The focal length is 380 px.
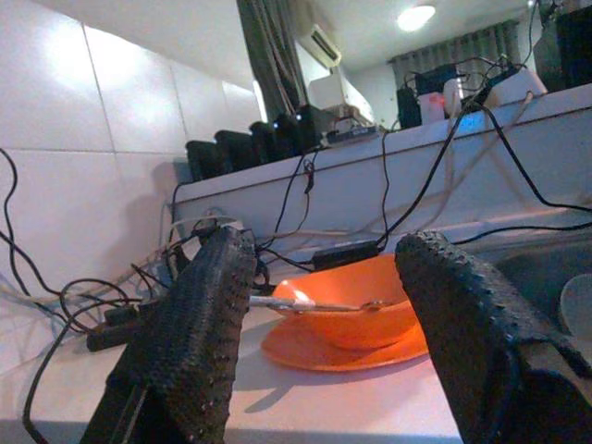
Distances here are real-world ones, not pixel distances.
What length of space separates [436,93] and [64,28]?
2.455 ft

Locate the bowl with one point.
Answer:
(347, 310)

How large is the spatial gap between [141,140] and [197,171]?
146 mm

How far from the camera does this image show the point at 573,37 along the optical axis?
678 mm

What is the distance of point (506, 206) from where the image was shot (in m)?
0.671

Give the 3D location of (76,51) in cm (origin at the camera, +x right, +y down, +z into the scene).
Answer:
(-45.7, -35.4, 75.3)

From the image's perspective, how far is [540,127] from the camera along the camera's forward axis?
24.72 inches

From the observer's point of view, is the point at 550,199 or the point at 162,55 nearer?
the point at 550,199

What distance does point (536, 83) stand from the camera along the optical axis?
23.24 inches

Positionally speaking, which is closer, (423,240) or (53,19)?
(423,240)

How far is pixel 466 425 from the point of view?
0.073 m

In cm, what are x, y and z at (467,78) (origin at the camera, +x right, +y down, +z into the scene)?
(32.3, -28.2, 71.3)

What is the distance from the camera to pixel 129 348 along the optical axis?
65mm

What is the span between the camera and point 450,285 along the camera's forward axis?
3.05 inches

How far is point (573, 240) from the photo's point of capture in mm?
581

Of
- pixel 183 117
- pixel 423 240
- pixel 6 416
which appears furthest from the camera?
pixel 183 117

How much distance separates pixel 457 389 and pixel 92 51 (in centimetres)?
94.7

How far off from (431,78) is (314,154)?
269 millimetres
